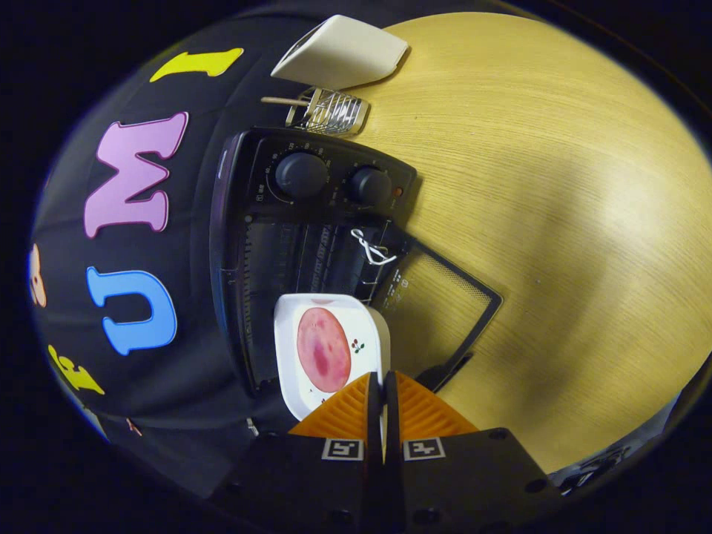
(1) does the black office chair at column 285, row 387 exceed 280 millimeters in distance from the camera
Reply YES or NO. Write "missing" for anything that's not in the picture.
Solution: missing
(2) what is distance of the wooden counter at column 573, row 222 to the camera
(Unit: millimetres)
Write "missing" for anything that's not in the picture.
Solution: Maybe 132 millimeters.
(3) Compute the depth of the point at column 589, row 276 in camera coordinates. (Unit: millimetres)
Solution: That's 125 millimeters.
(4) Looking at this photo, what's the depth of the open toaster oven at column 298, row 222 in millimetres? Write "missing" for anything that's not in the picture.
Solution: The depth is 188 millimeters.
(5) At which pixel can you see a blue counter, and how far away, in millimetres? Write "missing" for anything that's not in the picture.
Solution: missing
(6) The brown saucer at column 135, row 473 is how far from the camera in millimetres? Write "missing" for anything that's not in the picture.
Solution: missing
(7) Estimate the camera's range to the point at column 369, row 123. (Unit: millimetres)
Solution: It's 299 millimeters away.
